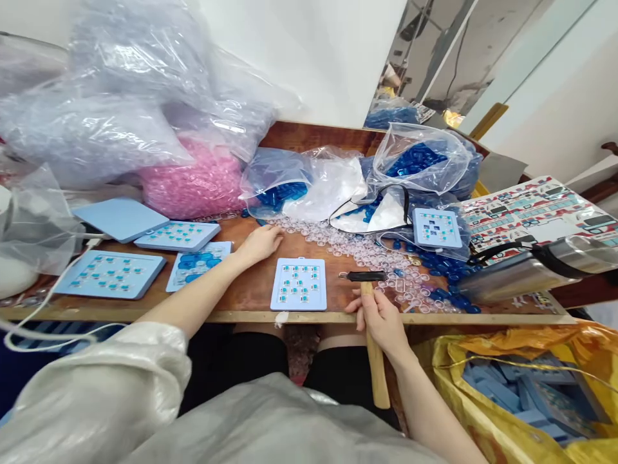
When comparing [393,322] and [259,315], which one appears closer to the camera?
[393,322]

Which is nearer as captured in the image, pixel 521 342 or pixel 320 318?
pixel 320 318

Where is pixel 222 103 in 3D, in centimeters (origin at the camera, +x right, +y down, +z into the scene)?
(-20.4, -40.3, 48.1)

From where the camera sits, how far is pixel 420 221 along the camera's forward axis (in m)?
0.48

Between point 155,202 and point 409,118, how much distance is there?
0.94 m

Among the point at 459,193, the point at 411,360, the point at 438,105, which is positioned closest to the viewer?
the point at 411,360

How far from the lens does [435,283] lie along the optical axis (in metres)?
0.44

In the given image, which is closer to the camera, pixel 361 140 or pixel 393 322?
pixel 393 322

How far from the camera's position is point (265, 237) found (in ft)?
1.34

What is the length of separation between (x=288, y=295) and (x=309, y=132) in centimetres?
68.1

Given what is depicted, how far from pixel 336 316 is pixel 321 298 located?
0.157ft

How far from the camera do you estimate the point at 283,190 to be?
549 mm

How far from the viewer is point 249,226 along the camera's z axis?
52.0cm

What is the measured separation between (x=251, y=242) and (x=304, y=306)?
0.587ft

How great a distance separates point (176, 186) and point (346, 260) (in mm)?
413

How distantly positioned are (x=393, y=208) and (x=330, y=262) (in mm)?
256

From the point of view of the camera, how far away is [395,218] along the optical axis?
515 mm

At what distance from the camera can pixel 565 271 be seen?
0.27 m

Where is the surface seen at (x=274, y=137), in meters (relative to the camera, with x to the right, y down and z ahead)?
(-0.115, -0.429, 0.691)

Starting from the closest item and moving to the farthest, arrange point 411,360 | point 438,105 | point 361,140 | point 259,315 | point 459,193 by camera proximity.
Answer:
1. point 411,360
2. point 259,315
3. point 459,193
4. point 361,140
5. point 438,105

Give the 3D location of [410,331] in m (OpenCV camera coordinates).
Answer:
(0.310, 0.400, 0.618)

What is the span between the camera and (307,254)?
468 mm

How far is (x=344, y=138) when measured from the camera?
677 millimetres
